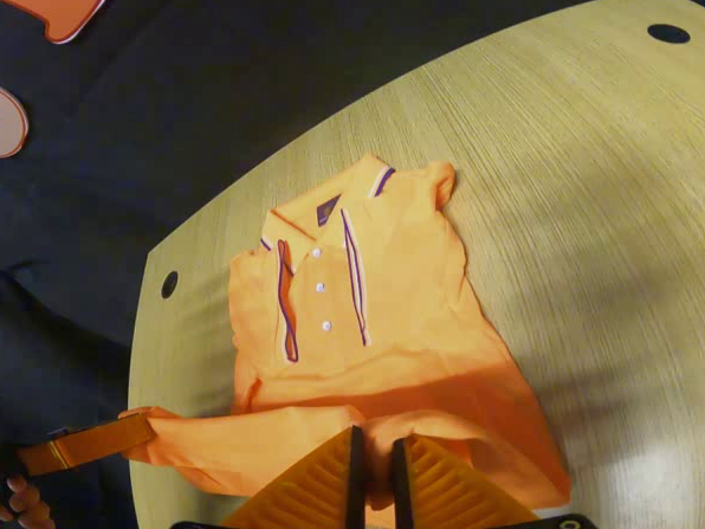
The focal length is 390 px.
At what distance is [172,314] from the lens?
568 mm

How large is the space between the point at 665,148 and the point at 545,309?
0.188m

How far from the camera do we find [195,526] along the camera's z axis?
6.7 cm

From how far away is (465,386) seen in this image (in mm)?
239

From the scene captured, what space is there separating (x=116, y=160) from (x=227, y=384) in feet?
1.496

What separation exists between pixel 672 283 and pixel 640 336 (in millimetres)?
47

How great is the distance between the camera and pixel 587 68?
0.295 metres

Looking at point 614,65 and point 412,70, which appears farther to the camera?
point 412,70

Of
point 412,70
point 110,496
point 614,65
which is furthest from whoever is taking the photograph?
point 110,496

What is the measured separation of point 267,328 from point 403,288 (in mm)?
165

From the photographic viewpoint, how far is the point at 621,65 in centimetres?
26.7

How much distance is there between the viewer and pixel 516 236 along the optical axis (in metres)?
0.275

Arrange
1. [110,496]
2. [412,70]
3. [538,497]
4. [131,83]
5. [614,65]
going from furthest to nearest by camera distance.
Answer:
1. [110,496]
2. [412,70]
3. [131,83]
4. [614,65]
5. [538,497]

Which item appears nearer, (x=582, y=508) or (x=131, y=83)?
(x=582, y=508)

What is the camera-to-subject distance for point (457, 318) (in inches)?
10.62

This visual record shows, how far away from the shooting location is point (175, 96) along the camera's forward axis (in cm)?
44.6

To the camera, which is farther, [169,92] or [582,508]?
[169,92]

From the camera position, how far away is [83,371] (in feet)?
2.615

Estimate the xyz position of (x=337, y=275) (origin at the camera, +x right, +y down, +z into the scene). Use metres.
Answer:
(-0.015, 0.012, 0.383)

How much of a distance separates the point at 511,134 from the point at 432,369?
26.3 centimetres

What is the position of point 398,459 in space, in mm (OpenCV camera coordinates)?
(16, 78, 117)

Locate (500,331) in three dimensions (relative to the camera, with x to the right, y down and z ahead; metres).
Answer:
(0.104, 0.053, 0.249)

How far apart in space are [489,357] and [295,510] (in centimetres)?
19.2
